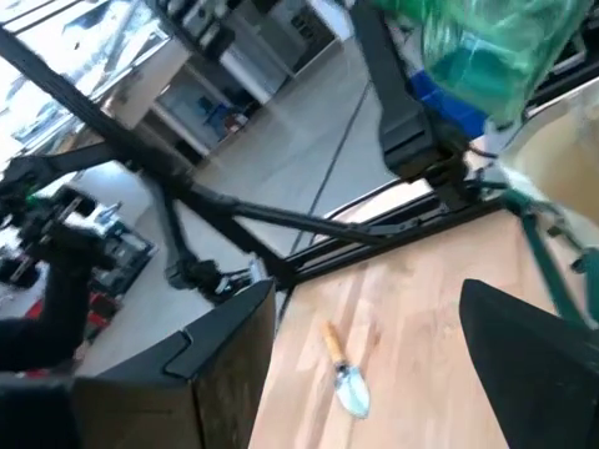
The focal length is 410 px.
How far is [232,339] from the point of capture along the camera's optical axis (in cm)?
7.4

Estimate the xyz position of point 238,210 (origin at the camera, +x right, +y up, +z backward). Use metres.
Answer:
(-0.096, 0.023, -0.660)

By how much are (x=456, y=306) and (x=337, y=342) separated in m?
0.18

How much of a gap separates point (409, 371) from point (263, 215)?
33.0cm

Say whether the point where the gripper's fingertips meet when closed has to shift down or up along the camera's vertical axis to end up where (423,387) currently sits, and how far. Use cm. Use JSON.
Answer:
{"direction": "down", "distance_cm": 14.8}

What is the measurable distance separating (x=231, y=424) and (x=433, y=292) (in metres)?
0.45

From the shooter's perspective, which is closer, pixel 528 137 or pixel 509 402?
pixel 509 402

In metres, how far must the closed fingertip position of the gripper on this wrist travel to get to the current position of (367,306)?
0.47

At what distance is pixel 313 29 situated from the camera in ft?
19.79

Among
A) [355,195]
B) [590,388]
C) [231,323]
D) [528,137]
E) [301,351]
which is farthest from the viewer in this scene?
[355,195]

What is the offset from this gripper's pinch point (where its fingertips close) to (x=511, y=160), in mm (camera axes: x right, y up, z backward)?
(151, 71, -203)

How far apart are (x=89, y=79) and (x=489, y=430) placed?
5.30 m

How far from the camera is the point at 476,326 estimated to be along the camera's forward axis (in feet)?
0.30

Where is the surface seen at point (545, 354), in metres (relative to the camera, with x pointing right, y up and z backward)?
(0.043, -0.023, -0.067)

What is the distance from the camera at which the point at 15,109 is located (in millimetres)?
3814

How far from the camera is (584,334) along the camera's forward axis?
69mm

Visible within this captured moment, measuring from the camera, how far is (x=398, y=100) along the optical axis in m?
0.47

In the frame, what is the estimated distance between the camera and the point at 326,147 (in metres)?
3.99

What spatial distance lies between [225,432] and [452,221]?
512mm

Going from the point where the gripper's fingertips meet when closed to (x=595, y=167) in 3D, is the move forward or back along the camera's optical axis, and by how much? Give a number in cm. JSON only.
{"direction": "forward", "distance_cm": 21.9}

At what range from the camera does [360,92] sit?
443.0 centimetres

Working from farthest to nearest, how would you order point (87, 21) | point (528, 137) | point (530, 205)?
point (87, 21), point (528, 137), point (530, 205)

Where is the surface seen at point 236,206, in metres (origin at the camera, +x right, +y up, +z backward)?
(-0.100, 0.029, -0.661)

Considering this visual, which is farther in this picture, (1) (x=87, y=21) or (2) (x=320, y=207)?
(1) (x=87, y=21)

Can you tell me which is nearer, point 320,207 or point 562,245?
point 562,245

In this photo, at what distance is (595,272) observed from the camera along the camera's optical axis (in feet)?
0.66

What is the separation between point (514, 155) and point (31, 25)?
5.04 m
